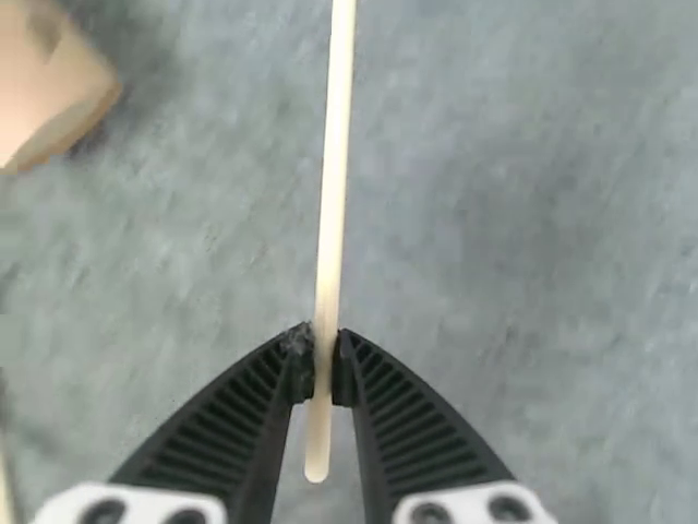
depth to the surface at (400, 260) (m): 0.227
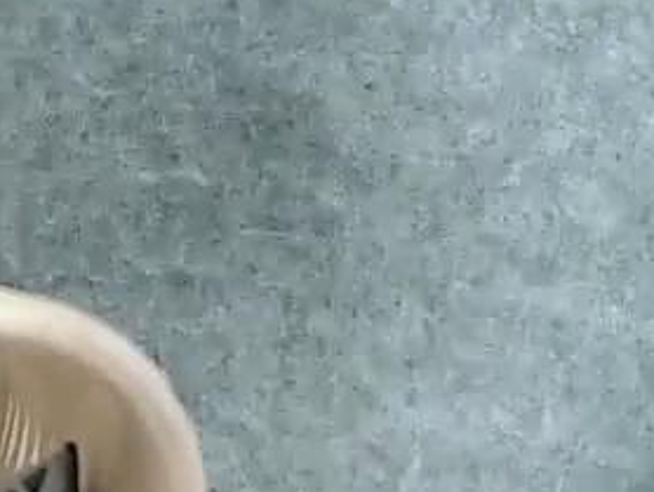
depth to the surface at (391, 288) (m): 0.277
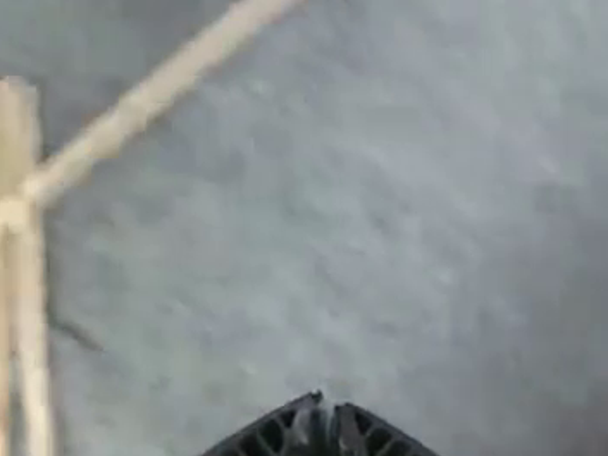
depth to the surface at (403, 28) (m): 0.318
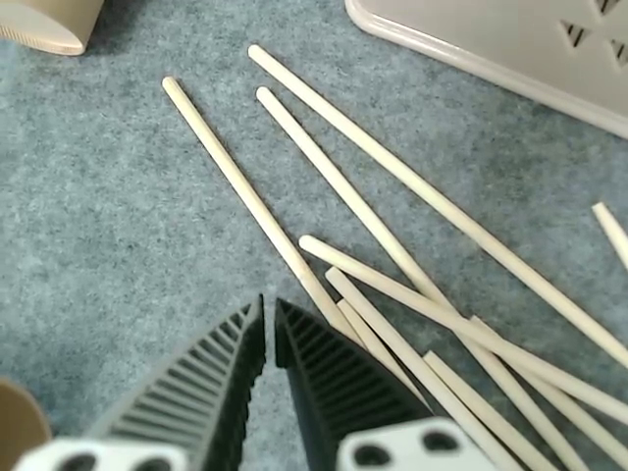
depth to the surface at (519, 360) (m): 0.148
